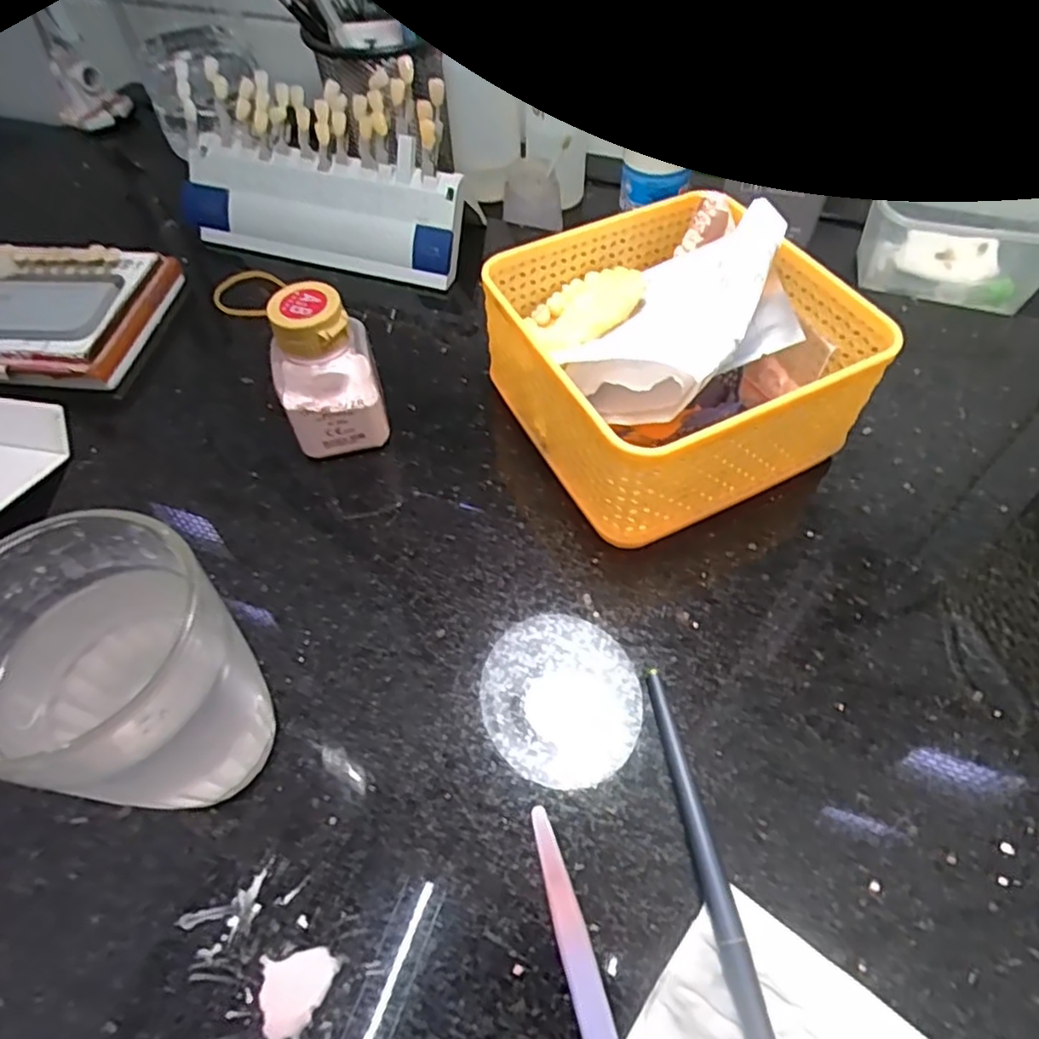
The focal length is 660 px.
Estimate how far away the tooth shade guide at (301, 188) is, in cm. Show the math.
Endpoints: (182, 188), (462, 188)
Real size ≈ 16.4 cm
Size in the image = 462 − 182 = 280 px
Depth = focal length × real size ÷ size in the image = 660 × 16.4 ÷ 280 = 38.7 cm
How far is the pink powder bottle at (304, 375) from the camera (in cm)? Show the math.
Endpoints: (258, 270), (366, 450)
Real size ≈ 9.1 cm
Size in the image = √((366 − 258)² + (450 − 270)²) = 210 px
Depth = focal length × real size ÷ size in the image = 660 × 9.1 ÷ 210 = 28.6 cm
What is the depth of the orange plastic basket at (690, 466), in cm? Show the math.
Endpoints: (552, 472), (886, 313)
Real size ≈ 16.4 cm
Size in the image = √((886 − 552)² + (472 − 313)²) = 370 px
Depth = focal length × real size ÷ size in the image = 660 × 16.4 ÷ 370 = 29.3 cm
